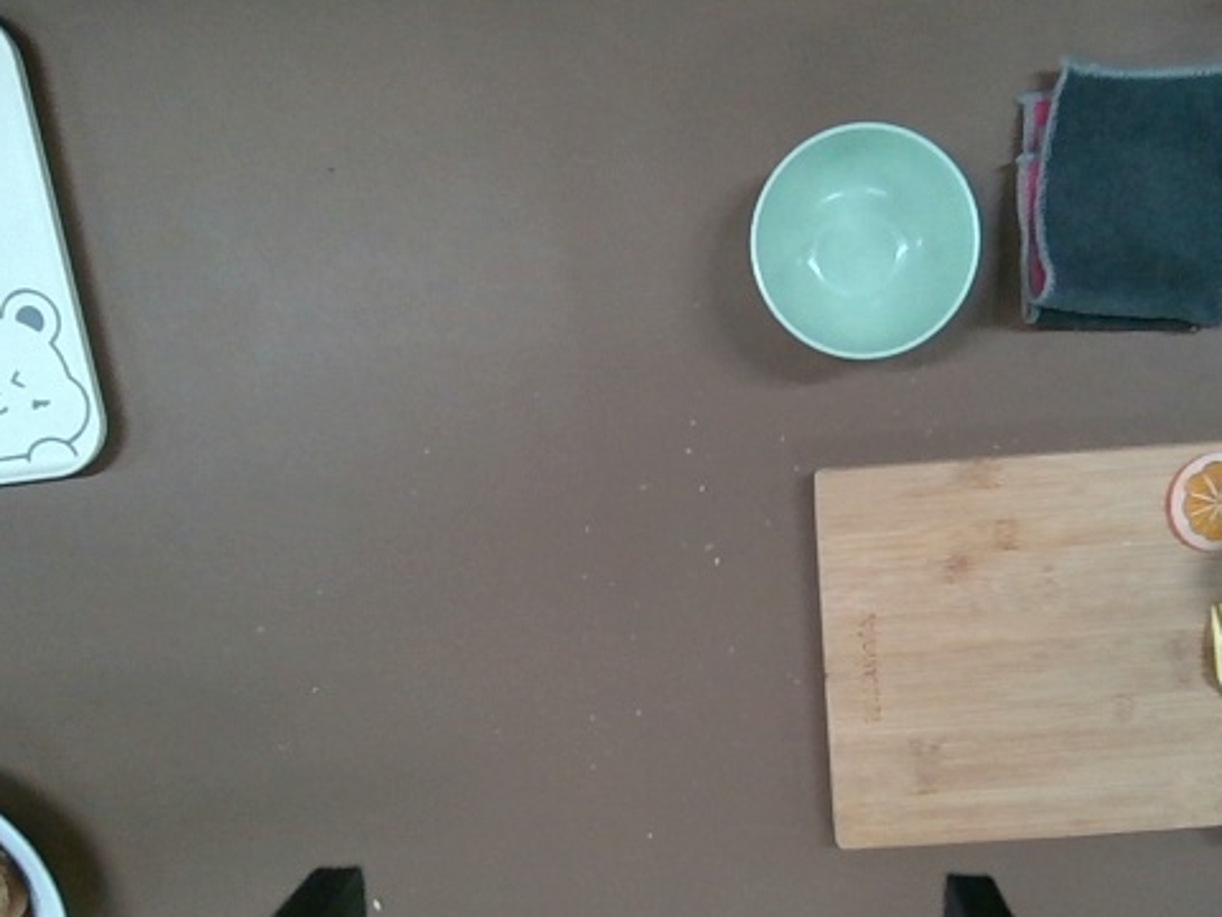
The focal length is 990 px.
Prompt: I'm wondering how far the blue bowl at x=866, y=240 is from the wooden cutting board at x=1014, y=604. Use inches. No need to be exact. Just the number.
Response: 9

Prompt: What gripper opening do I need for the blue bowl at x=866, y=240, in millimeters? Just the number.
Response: 119

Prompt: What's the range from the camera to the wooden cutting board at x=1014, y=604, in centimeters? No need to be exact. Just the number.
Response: 58

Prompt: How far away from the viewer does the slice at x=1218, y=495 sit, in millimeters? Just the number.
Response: 564

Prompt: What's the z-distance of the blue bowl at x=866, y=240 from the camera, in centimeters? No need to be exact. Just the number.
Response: 55

